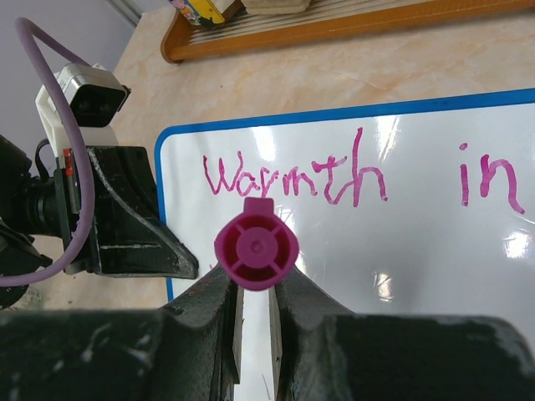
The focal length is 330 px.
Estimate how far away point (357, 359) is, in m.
0.031
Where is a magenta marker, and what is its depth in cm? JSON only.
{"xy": [257, 250], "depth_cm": 7.2}
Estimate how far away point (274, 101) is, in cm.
40.4
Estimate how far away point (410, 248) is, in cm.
15.8
